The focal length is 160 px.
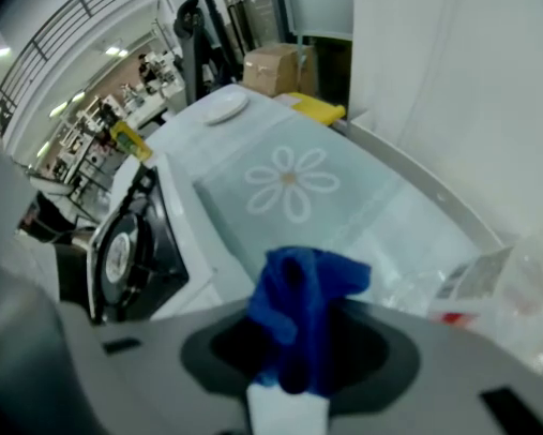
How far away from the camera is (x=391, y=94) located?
1.573ft

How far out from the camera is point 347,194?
0.709 feet

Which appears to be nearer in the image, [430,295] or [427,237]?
[430,295]

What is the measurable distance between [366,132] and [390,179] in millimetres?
542

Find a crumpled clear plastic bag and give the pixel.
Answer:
(510, 280)

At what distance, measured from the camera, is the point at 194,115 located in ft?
1.595

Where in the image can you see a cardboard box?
(280, 66)

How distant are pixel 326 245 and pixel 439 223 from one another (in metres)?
0.176

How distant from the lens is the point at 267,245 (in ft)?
0.722

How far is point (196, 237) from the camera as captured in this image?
0.158 meters

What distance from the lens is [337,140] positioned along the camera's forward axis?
10.39 inches

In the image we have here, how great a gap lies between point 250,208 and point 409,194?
24.9 cm

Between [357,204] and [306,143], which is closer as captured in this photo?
[357,204]

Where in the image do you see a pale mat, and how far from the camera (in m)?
[289, 189], 0.247 m

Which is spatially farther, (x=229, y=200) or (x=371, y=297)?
(x=229, y=200)

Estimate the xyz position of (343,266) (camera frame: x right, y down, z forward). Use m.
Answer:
(0.047, 0.033, 0.096)

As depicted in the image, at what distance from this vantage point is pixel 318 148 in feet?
0.877

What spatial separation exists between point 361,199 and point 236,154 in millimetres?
253

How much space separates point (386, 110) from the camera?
558 mm

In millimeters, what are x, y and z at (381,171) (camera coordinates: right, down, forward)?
(174, -75, 214)
